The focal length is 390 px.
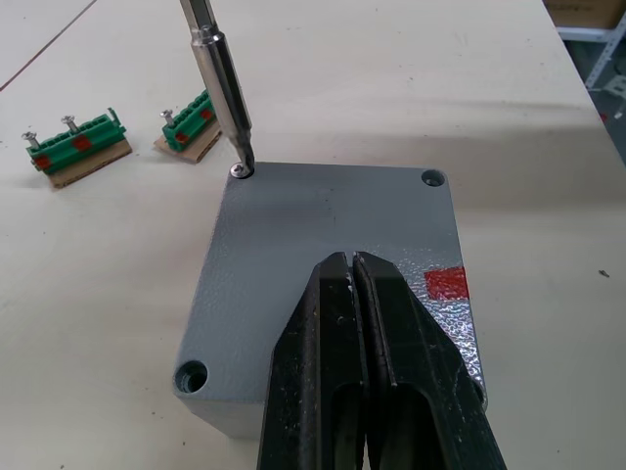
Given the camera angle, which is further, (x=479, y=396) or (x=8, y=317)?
(x=8, y=317)

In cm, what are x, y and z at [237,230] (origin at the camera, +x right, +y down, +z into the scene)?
(-2.3, -0.1, 11.4)

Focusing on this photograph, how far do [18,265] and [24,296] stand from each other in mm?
19

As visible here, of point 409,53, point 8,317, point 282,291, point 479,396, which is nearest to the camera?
point 479,396

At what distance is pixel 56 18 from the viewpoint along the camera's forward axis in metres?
0.330

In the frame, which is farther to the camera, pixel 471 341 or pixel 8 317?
pixel 8 317

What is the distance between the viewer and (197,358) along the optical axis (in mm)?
92

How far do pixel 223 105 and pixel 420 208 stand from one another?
0.066 metres

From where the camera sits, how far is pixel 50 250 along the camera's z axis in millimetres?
182

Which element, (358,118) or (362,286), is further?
(358,118)

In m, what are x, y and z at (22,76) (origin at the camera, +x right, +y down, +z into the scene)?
(-0.210, -0.112, 0.274)

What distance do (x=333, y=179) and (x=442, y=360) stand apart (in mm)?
76

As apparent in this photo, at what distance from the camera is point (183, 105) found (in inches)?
9.77

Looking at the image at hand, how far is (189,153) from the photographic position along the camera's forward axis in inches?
8.39

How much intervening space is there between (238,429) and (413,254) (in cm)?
7.4

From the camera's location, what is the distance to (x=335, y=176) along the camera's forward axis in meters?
0.128

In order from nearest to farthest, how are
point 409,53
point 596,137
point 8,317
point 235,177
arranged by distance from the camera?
point 235,177
point 8,317
point 596,137
point 409,53

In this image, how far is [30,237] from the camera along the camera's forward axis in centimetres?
18.6

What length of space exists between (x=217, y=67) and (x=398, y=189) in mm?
65

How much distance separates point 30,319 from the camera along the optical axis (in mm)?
161

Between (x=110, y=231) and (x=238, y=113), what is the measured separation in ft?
0.378

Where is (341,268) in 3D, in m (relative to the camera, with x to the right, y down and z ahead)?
(0.006, 0.008, 0.088)

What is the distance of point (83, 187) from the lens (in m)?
0.205
